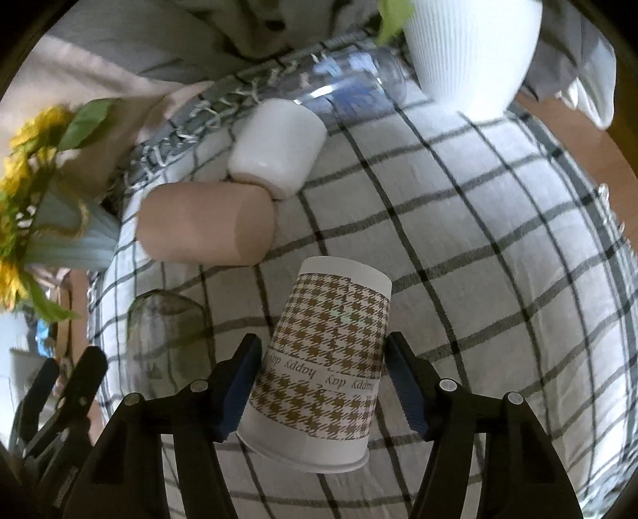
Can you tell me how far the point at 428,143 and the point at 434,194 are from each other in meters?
0.054

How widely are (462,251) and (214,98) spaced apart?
34.0cm

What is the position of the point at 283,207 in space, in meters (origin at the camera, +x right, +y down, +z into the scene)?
(-0.032, -0.055, 0.197)

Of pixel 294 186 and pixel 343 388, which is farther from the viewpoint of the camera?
pixel 294 186

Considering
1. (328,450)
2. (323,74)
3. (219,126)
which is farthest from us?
(219,126)

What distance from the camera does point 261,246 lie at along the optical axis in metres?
0.176

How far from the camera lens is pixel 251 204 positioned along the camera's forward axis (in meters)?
0.153

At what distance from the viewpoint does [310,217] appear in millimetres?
187

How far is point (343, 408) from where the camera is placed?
8.4 centimetres

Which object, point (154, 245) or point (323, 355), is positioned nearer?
point (323, 355)

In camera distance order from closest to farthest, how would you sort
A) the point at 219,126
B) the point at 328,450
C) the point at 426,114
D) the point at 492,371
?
the point at 328,450, the point at 492,371, the point at 426,114, the point at 219,126

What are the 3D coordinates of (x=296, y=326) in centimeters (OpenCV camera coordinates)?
(-1.1, 2.2, 10.2)

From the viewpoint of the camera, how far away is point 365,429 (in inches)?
3.43

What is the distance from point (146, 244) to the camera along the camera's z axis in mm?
161

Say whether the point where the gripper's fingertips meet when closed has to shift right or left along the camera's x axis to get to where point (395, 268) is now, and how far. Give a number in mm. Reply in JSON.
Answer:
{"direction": "right", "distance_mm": 48}

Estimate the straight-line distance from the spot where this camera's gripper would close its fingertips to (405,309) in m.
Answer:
0.058

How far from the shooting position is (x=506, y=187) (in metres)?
0.146

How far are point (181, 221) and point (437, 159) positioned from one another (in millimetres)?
202

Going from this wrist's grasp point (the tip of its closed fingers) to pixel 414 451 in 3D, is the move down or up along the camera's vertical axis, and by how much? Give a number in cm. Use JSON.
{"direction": "down", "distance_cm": 7.8}

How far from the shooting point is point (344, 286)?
0.110 meters

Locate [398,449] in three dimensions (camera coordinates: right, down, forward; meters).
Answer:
(0.050, 0.113, 0.124)

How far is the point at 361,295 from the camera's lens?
0.358 feet

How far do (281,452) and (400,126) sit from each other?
0.816 ft

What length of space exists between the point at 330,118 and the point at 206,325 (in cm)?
20.5

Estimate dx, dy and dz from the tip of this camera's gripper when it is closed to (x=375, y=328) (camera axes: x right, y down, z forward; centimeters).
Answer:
(2.2, -1.3, -2.4)

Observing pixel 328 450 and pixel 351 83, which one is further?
pixel 351 83
